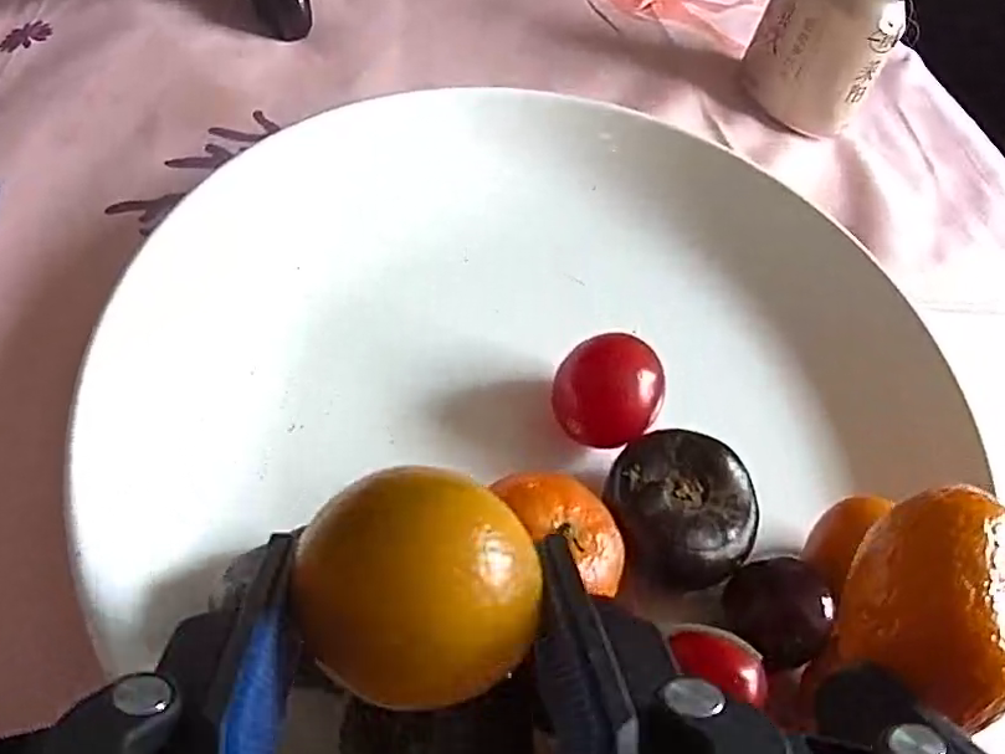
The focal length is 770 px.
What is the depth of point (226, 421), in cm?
19.0
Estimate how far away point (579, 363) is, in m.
0.193
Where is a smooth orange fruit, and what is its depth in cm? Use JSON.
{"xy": [416, 581], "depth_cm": 9.7}
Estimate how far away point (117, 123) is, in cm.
26.3
